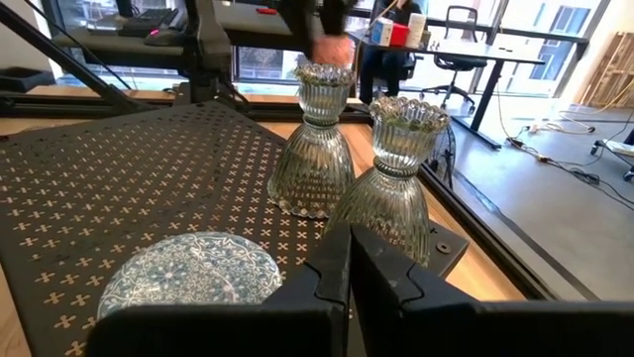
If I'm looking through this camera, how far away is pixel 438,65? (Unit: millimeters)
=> 3405
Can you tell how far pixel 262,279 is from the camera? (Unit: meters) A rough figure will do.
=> 0.12
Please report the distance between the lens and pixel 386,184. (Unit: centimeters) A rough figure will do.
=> 17
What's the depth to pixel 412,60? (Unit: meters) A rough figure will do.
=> 2.77
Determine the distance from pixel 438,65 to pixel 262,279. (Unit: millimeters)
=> 3729
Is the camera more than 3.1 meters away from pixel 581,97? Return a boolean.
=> True
